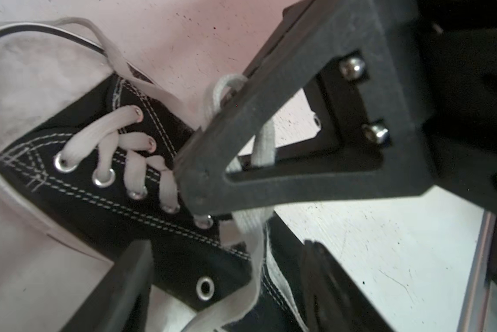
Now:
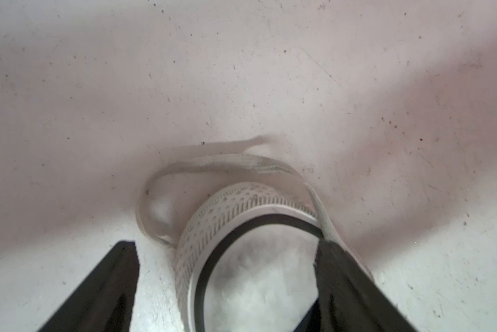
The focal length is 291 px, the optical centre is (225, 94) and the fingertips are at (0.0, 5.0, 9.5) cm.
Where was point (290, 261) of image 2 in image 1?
[66, 55]
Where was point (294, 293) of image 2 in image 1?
[72, 76]
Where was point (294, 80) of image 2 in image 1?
out of view
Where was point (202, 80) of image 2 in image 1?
out of view
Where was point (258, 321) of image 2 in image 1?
[30, 91]
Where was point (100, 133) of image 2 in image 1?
out of view
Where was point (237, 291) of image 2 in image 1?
[4, 68]
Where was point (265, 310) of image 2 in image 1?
[38, 83]
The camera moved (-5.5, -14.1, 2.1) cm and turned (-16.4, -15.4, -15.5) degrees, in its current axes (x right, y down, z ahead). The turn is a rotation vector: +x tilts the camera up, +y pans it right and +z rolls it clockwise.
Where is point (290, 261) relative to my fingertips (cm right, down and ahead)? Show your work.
In image 1: (66, 55)
Lens distortion: small
Without the rotation = (66, 55) rotated by (16.4, 15.4, 15.5) degrees = (173, -59)
Shift in y = -59 - 261 = -320 px
Pixels from centre = -59 - 94 = -153 px
Depth = (focal length * move down - pixels from centre * move ahead) / shift = (291 * (-14.1) - (-153) * 2.1) / (-320) = (-4103.1 - (-321.3)) / (-320) = -3781.8 / (-320) = 11.8 cm
Right of the camera: about 2.6 cm
Down from the camera: about 6.3 cm
Offset = (right, down, depth) - fingertips = (2.6, 6.3, 11.8) - (0.0, 5.0, 9.5) = (2.6, 1.3, 2.3) cm
Between the fingers? no
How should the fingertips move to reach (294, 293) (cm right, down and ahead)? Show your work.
In image 1: (72, 76)
Lens distortion: small
Without the rotation = (72, 76) rotated by (16.4, 15.4, 15.5) degrees = (174, -35)
Shift in y = -35 - 293 = -328 px
Pixels from centre = -35 - 94 = -129 px
Depth = (focal length * move down - pixels from centre * move ahead) / shift = (291 * (-14.1) - (-129) * 2.1) / (-328) = (-4103.1 - (-270.9)) / (-328) = -3832.2 / (-328) = 11.7 cm
Right of the camera: about 2.8 cm
Down from the camera: about 7.5 cm
Offset = (right, down, depth) - fingertips = (2.8, 7.5, 11.7) - (0.0, 5.0, 9.5) = (2.8, 2.5, 2.2) cm
Between the fingers? no
